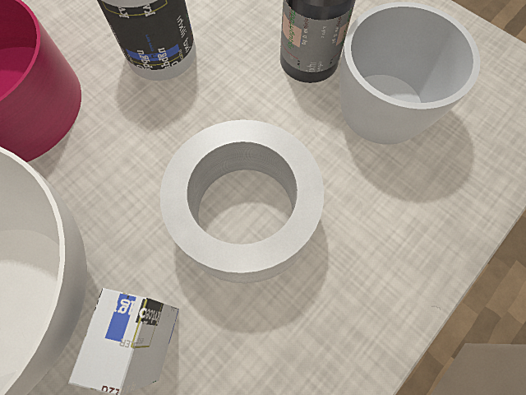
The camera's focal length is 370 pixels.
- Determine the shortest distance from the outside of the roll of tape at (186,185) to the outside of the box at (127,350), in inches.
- Roughly 1.3 in.
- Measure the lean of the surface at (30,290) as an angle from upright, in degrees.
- Roughly 90°.
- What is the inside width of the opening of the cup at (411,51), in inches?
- Roughly 3.5 in.
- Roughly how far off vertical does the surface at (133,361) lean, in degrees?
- Roughly 1°.
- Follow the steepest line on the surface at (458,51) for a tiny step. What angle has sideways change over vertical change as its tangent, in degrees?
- Roughly 4°.
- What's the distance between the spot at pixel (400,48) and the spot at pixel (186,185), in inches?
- Roughly 8.6 in.
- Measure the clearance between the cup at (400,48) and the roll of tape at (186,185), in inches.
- Roughly 2.1 in.
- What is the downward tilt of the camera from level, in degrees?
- Roughly 69°.
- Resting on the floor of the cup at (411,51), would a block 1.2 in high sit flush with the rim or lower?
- Yep.
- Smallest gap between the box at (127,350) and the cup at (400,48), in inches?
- Roughly 7.7 in.
